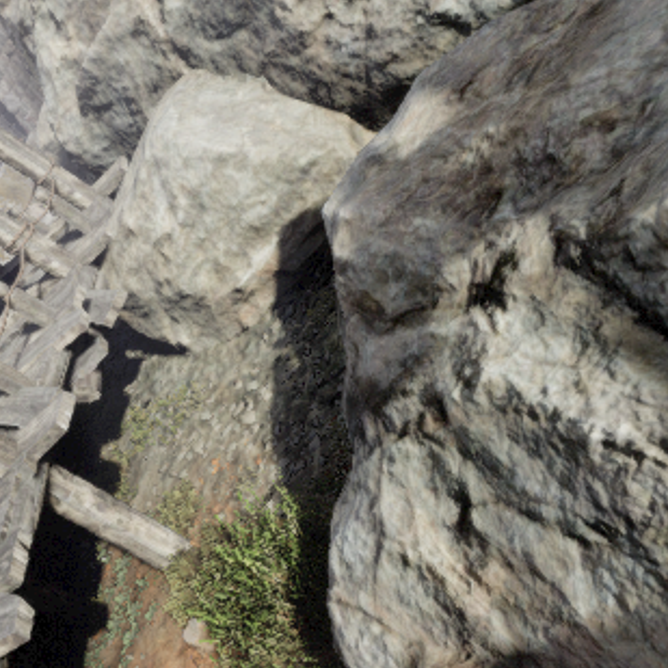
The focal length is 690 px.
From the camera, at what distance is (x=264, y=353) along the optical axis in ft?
27.8

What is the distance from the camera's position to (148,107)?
10742 millimetres

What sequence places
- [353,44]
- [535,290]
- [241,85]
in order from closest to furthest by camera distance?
1. [535,290]
2. [353,44]
3. [241,85]

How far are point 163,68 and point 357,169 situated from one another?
7.36 m

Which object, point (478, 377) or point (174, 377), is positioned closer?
point (478, 377)

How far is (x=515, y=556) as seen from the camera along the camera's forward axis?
8.23 feet

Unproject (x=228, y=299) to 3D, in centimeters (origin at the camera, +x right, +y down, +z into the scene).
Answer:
(-136, -40, 883)

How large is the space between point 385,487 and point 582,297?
4.29 feet

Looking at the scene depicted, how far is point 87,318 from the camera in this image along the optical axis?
25.8ft

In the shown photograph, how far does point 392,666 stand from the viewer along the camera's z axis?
3106mm

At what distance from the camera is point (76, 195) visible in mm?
11493

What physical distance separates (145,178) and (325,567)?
5593mm

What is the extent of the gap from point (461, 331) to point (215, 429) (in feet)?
19.2

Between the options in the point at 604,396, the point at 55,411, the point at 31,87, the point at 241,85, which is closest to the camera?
the point at 604,396

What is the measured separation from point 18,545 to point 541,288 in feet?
14.0

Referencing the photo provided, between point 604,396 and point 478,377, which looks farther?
point 478,377

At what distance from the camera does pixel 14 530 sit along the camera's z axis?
5327 mm

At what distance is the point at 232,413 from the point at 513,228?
5.89m

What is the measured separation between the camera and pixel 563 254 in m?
2.36

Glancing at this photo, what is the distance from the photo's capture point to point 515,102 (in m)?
3.03

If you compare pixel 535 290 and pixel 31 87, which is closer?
pixel 535 290

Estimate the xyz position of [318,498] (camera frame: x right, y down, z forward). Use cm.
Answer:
(-15, 153, 631)

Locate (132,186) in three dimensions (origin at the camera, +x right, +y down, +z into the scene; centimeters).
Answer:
(-269, -190, 934)
